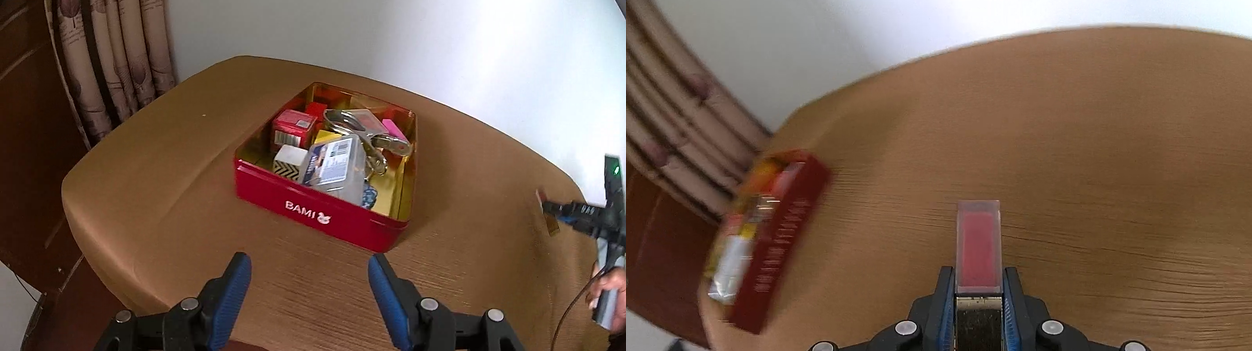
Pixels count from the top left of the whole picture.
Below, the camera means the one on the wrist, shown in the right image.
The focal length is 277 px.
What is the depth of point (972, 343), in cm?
9.1
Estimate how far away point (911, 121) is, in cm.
31.4
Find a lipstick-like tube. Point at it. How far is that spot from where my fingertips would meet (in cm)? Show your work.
Where the fingertips would meet: pixel (980, 279), depth ~ 12.9 cm
Lipstick-like tube: pixel (978, 246), depth ~ 11.2 cm
Forward = object depth - fingertip depth = 11.2 - 12.9 = -1.7 cm
Right of the fingertips ~ -0.1 cm
Down from the fingertips ~ -1.9 cm
Straight-line distance = sqrt(forward**2 + right**2 + down**2) = sqrt((-1.7)**2 + (-0.1)**2 + (-1.9)**2) = 2.6 cm
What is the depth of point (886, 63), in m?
0.468
